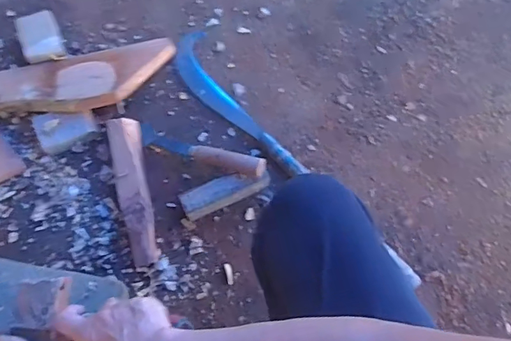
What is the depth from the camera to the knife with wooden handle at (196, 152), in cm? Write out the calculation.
Opposite edges: (141, 133), (265, 170)
Physical span across the view ≈ 23.2 cm
Span in the image = √((265 − 141)² + (170 − 133)²) = 129 px
Focal length ≈ 470 px
Depth = focal length × physical span ÷ span in the image = 470 × 23.2 ÷ 129 = 84.5 cm
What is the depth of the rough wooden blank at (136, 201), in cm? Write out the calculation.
Opposite edges: (121, 117), (144, 266)
Physical span across the view ≈ 26.3 cm
Span in the image = √((144 − 121)² + (266 − 117)²) = 151 px
Depth = focal length × physical span ÷ span in the image = 470 × 26.3 ÷ 151 = 81.9 cm
